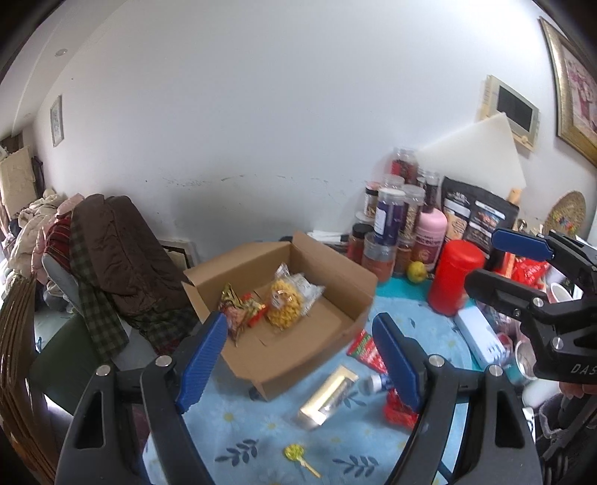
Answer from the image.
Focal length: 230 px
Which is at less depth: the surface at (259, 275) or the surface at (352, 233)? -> the surface at (259, 275)
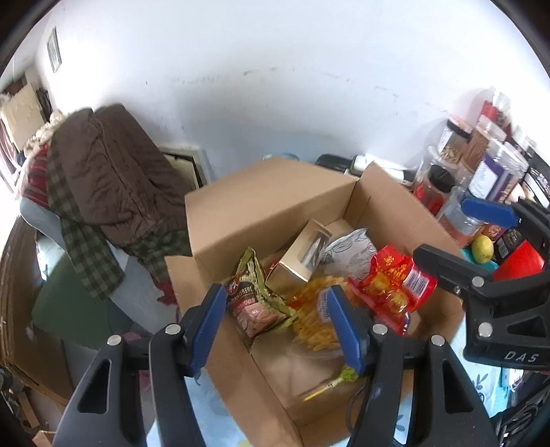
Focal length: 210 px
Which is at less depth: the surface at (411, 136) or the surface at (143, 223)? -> the surface at (411, 136)
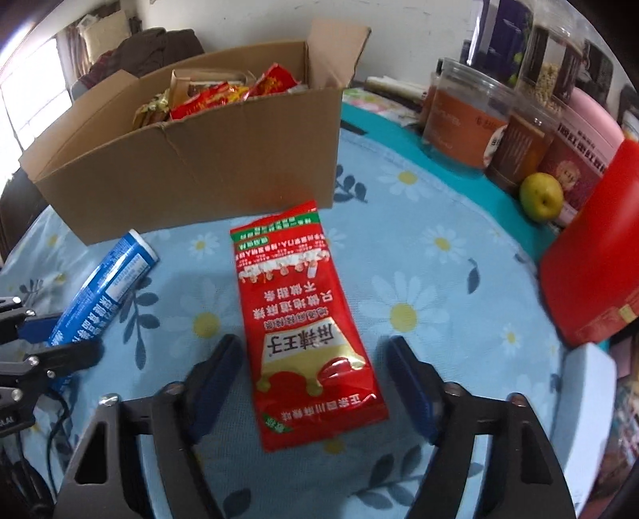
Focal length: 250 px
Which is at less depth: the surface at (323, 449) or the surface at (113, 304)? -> the surface at (323, 449)
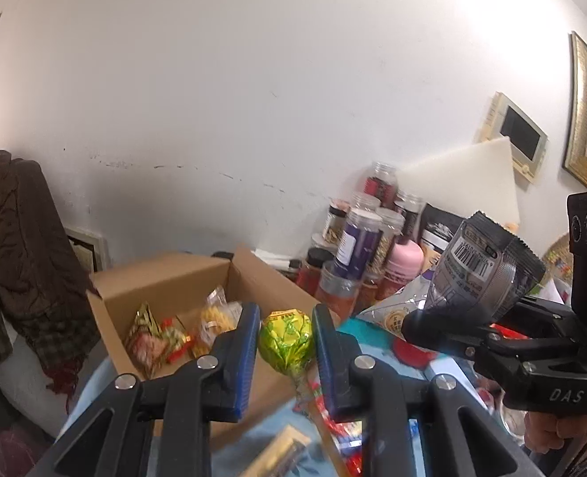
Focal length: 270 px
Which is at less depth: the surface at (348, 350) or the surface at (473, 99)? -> the surface at (348, 350)
